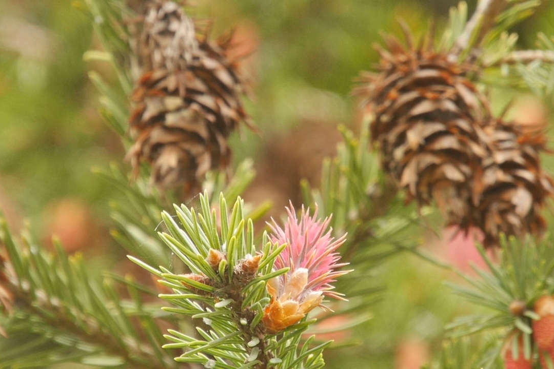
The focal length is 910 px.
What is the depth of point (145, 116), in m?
0.288
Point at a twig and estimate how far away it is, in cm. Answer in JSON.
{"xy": [539, 56], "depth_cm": 31.4}
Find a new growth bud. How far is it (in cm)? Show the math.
Pixel: (302, 270)
Opposite edges: (283, 329), (316, 216)
Span in the image = sqrt((316 - 283)^2 + (329 - 216)^2) = 118 px
True span: about 2.8 cm
Depth = focal length * true span / span in the image = 910 * 2.8 / 118 = 21.6 cm
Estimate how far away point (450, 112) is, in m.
0.290
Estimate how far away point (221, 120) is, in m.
0.295
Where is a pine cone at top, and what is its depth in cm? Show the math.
Pixel: (427, 126)
Opposite edges: (391, 37), (462, 226)
Span in the image = sqrt((462 - 391)^2 + (226 - 37)^2) = 202 px
True span: about 6.4 cm
Depth = focal length * true span / span in the image = 910 * 6.4 / 202 = 28.8 cm
